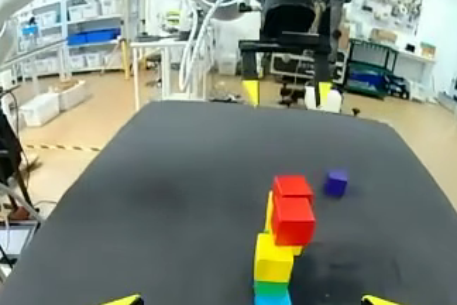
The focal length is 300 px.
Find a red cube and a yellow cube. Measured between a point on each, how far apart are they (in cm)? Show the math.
Red cube: at (292, 213), depth ≈ 24.1 cm
Yellow cube: at (274, 261), depth ≈ 24.3 cm
Difference across the image ≈ 4.3 cm
Depth difference = 24.3 - 24.1 = 0.2 cm
Total distance = √(difference across the image² + depth difference²) = √(4.3² + 0.2²) = 4.3 cm
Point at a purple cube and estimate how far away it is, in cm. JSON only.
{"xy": [336, 178], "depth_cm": 46.0}
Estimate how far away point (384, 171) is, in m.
0.56
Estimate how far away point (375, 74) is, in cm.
369.6
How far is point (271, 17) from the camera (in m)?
0.35
